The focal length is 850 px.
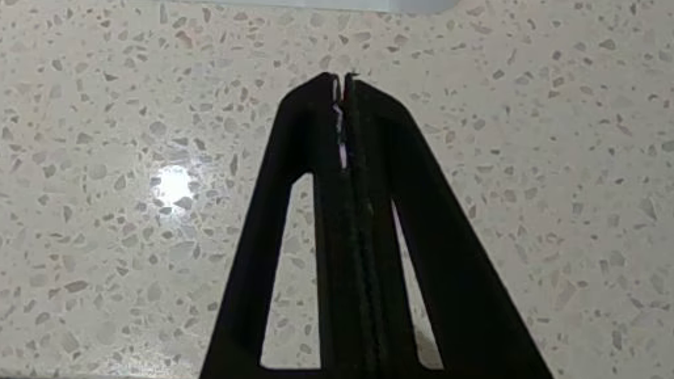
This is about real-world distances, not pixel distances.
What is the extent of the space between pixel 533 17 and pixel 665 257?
0.281ft

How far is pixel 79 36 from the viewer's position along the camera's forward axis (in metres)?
0.263

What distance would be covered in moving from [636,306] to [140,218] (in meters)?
0.140

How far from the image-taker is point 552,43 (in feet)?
0.897

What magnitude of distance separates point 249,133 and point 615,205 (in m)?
0.109

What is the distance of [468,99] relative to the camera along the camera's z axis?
10.34 inches

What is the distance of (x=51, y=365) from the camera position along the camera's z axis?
0.719ft

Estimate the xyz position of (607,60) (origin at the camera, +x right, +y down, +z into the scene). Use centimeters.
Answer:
(8.6, -4.1, 27.3)

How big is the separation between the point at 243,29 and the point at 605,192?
12.1 cm

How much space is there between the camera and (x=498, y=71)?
10.53 inches

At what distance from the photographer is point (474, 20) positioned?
27.4cm

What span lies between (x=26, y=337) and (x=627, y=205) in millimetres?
174

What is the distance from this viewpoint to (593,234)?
24.9 centimetres

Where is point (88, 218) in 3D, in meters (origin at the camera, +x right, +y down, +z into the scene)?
(-0.071, 0.008, 0.237)

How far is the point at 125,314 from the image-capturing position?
226 millimetres

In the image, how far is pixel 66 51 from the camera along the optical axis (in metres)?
0.260

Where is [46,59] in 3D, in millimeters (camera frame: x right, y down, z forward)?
(-92, -41, 258)

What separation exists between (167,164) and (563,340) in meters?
0.121
